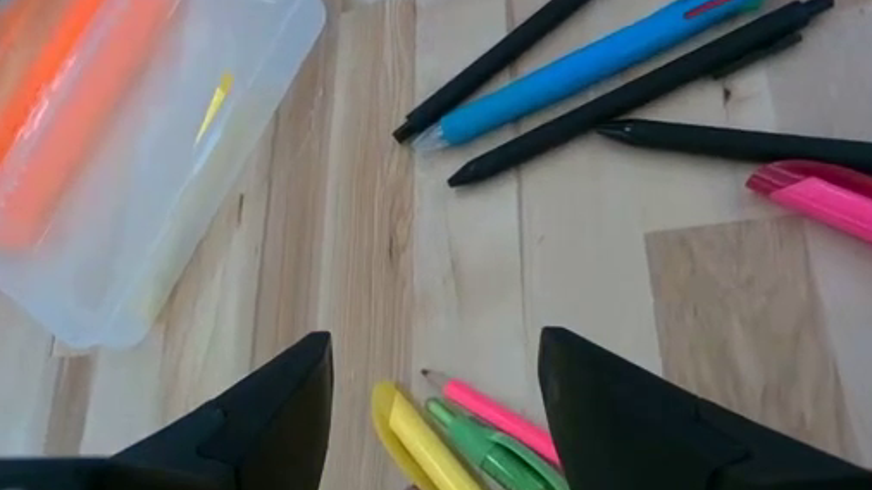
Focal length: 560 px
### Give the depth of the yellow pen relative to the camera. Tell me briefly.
Looking through the camera, the yellow pen is about 19.0 cm away.

